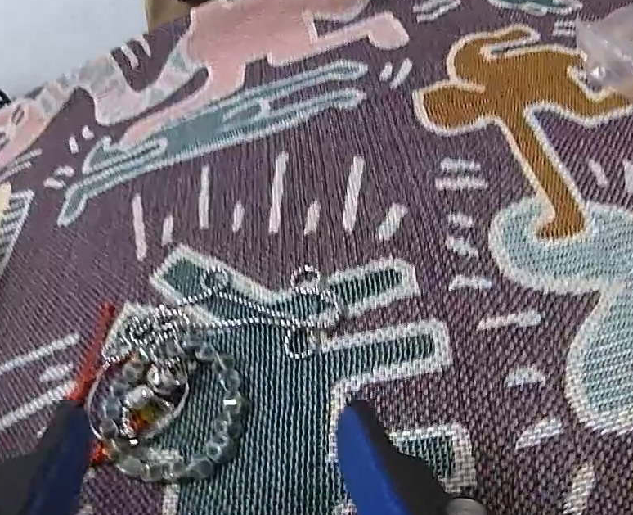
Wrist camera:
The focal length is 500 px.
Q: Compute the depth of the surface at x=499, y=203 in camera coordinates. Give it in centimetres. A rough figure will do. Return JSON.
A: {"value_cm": 22}
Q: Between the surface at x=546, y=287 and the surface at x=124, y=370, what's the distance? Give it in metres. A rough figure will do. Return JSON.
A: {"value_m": 0.18}
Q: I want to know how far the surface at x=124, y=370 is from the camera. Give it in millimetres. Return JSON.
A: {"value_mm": 200}
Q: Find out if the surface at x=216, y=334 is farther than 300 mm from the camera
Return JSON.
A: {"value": false}
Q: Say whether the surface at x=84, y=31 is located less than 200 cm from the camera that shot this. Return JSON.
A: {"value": true}
